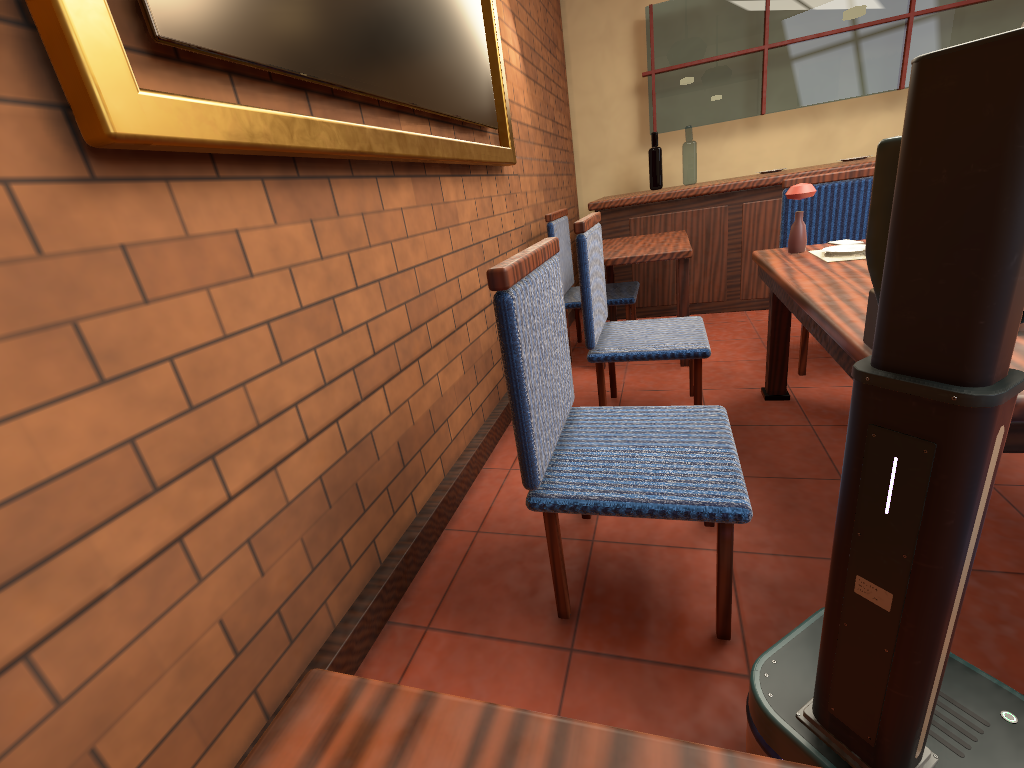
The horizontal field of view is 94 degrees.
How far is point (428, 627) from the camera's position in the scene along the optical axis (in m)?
1.476

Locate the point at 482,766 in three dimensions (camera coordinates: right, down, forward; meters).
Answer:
(-0.025, 0.321, 0.401)

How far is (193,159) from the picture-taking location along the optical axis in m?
0.997

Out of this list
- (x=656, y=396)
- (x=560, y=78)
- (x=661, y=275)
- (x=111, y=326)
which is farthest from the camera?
(x=560, y=78)

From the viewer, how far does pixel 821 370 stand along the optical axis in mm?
2774

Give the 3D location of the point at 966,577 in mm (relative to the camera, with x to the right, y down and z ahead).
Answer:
(592, 252, 623)

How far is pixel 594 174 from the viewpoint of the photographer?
518.0cm

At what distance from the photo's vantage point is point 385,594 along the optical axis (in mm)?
1511

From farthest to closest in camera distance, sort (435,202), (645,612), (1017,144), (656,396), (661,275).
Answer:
(661,275)
(656,396)
(435,202)
(645,612)
(1017,144)

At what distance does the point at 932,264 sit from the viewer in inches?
20.50

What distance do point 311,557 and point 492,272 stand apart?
35.61 inches

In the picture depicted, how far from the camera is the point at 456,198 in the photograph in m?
2.246

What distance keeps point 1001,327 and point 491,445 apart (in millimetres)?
2060

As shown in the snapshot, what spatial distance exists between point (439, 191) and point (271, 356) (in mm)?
1216

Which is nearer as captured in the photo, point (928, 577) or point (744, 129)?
point (928, 577)

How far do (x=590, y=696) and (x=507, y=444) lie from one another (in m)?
1.394

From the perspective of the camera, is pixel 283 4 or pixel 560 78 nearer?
pixel 283 4

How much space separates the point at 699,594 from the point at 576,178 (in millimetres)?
4779

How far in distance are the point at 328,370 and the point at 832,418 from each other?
2.241 metres

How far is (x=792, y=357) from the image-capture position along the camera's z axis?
3.013 m

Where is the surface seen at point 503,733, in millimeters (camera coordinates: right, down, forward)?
(-8, 309, 423)

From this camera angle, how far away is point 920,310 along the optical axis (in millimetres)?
542

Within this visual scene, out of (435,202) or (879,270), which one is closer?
(879,270)
